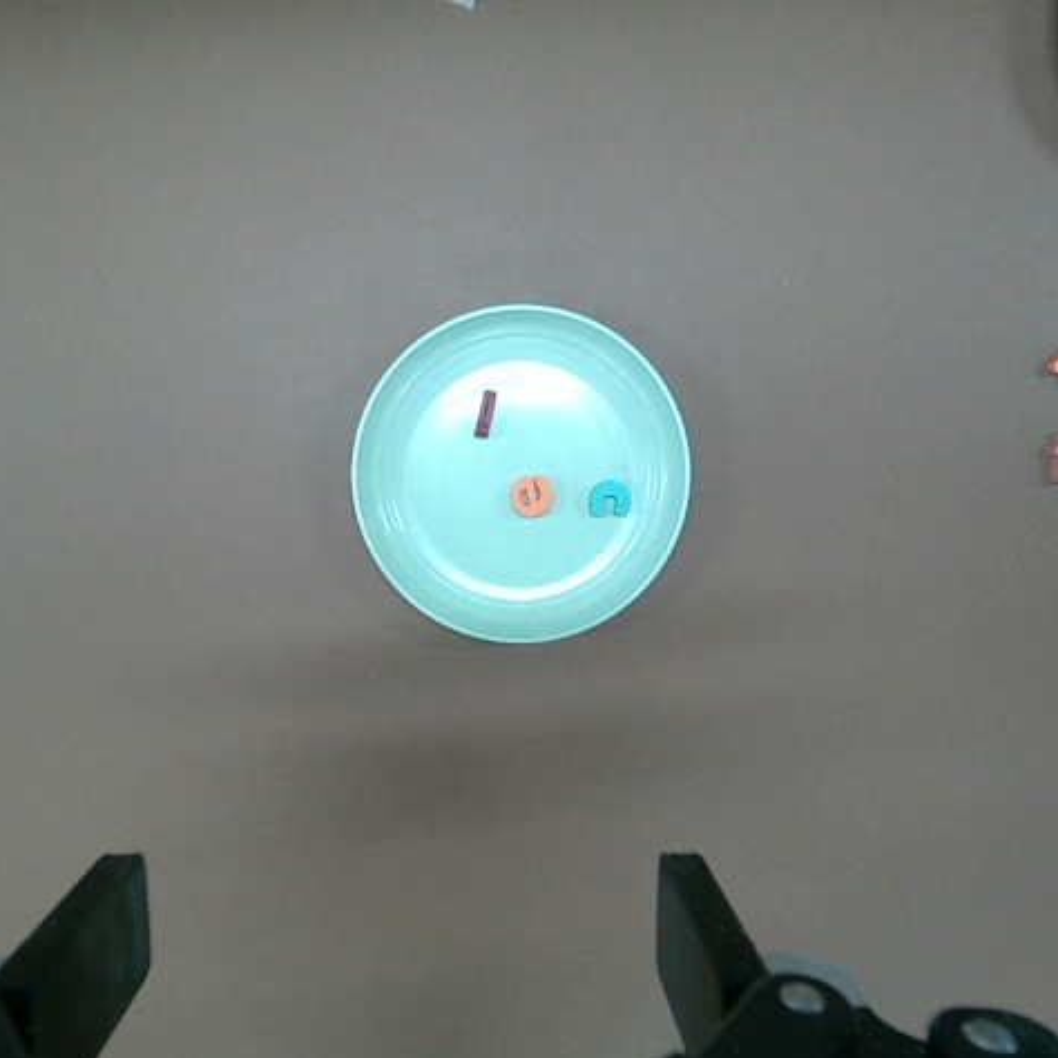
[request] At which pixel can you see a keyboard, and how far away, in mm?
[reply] not in frame
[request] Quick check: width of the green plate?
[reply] approximately 197mm
